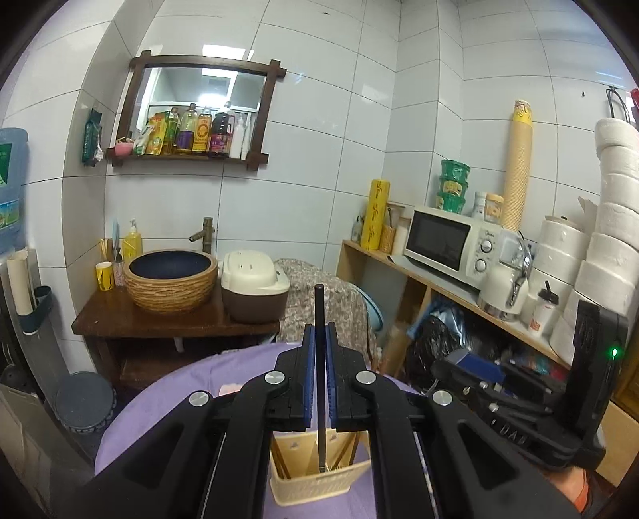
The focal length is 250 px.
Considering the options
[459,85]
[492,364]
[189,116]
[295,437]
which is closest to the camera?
[492,364]

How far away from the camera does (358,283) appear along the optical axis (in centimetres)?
152.6

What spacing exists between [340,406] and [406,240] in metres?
1.12

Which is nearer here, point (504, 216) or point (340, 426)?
point (340, 426)

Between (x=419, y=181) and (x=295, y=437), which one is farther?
(x=419, y=181)

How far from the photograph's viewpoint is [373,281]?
1442 millimetres

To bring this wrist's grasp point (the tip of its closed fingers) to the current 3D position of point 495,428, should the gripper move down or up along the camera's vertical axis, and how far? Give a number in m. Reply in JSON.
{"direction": "down", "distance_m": 0.058}

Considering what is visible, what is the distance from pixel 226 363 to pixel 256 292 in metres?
0.25

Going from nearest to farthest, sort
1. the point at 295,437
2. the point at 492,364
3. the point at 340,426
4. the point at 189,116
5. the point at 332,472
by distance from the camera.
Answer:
the point at 340,426
the point at 492,364
the point at 332,472
the point at 295,437
the point at 189,116

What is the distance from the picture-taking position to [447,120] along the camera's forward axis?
0.99 meters

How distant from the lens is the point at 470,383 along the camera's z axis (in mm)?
137

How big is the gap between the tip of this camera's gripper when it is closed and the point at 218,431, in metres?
0.08

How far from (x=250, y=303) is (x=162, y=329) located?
1.030ft

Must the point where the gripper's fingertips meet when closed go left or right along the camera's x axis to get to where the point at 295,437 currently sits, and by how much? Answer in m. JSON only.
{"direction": "left", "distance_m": 0.034}

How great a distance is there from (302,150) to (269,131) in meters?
0.20

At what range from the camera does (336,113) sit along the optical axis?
1120 millimetres

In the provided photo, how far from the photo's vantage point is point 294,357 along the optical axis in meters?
0.09

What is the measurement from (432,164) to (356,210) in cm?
51.6

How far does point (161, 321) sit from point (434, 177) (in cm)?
131.7

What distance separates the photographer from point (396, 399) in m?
0.07

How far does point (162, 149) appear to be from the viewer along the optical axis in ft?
2.53

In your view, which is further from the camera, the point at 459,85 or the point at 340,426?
the point at 459,85

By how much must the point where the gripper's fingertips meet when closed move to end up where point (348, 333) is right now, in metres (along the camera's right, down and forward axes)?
(0.115, 0.232, 0.849)

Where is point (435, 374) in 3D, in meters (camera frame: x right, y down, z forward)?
(0.093, 0.085, 0.169)

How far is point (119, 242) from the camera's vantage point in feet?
2.75

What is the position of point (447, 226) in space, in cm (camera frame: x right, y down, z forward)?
(50.8, -16.9, 88.5)

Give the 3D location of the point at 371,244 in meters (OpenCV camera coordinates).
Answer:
(0.257, -0.122, 1.228)
